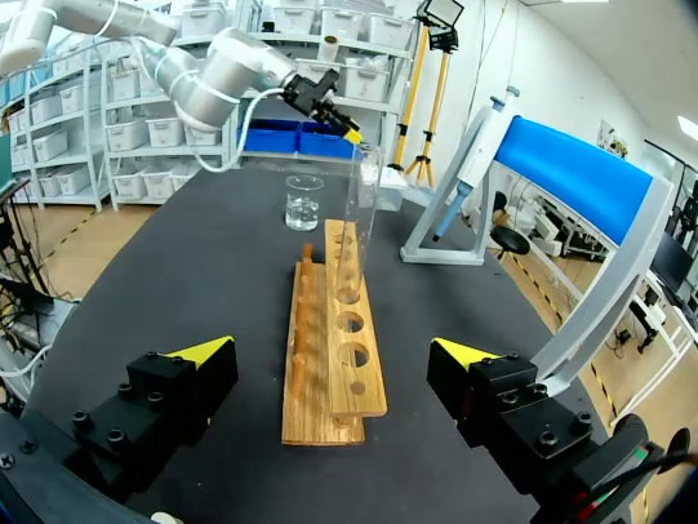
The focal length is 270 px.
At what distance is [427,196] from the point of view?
2.120 feet

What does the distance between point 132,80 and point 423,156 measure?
2.383 m

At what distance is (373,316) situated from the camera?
13.06 inches

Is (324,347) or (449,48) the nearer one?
(324,347)

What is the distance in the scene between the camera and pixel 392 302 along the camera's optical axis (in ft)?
1.171

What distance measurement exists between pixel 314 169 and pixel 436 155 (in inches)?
46.56

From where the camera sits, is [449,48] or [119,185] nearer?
[449,48]

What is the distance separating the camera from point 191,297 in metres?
0.299

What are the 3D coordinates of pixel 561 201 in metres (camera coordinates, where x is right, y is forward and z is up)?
(0.203, 0.195, 0.052)

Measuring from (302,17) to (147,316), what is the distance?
6.387 ft

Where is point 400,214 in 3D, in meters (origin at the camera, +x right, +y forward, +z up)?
(0.115, 0.590, 0.103)

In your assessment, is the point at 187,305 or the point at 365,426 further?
the point at 187,305

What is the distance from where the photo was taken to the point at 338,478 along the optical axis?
0.170m

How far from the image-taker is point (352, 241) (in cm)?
19.3

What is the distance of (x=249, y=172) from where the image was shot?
2.249ft

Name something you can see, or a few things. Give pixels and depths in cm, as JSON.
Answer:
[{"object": "tube", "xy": [367, 221], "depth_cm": 18.3}, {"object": "rack", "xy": [334, 342], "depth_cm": 18.8}]

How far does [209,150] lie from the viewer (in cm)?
165.5

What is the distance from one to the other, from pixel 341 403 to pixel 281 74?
54.5 cm
